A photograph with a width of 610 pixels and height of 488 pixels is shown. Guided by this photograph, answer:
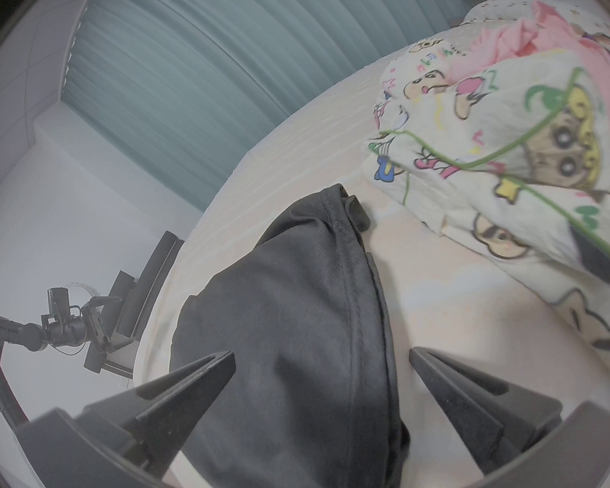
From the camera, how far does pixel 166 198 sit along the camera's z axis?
1.962 meters

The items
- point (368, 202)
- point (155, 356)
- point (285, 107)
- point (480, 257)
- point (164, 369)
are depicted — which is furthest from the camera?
point (285, 107)

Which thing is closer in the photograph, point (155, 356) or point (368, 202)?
point (368, 202)

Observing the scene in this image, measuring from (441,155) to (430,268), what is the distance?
6.9 cm

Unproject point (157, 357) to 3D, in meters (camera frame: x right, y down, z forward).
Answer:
(-0.347, 0.254, 0.335)

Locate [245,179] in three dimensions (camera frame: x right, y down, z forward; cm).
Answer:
(-20.4, -22.1, 63.0)

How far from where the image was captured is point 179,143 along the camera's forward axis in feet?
5.096

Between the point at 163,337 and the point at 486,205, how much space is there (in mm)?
578

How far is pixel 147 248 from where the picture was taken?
5.787ft

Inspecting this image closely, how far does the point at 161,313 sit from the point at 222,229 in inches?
13.77

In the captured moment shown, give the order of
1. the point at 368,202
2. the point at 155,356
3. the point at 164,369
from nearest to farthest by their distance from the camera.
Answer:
the point at 368,202, the point at 164,369, the point at 155,356

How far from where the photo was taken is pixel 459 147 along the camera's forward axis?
3.29 inches

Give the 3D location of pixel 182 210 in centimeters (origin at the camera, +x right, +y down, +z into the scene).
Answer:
(-147.4, -42.3, 209.6)

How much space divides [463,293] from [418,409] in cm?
6.2

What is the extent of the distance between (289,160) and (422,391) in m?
0.441

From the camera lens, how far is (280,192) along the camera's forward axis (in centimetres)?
32.3

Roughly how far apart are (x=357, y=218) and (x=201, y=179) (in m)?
2.212

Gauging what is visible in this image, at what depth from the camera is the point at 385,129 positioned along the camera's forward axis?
162 millimetres

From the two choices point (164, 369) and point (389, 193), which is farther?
point (164, 369)

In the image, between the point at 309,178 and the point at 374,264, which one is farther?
the point at 309,178

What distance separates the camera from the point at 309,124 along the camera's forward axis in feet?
1.723

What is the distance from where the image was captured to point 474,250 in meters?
0.081

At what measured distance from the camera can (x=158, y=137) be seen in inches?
58.84
